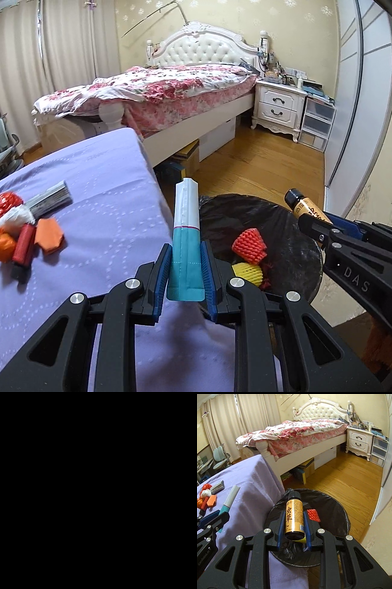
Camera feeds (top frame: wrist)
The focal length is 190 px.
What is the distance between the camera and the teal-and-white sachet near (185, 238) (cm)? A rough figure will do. Close to 12 cm.
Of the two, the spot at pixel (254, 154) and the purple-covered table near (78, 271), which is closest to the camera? I'd say the purple-covered table near (78, 271).
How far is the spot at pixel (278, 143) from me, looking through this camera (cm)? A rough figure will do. 164 cm.
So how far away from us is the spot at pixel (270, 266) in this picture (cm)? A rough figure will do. Roughly 33 cm from the viewpoint.
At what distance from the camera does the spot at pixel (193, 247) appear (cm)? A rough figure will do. Roughly 12 cm from the viewpoint.
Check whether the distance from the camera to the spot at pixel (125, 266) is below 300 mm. yes
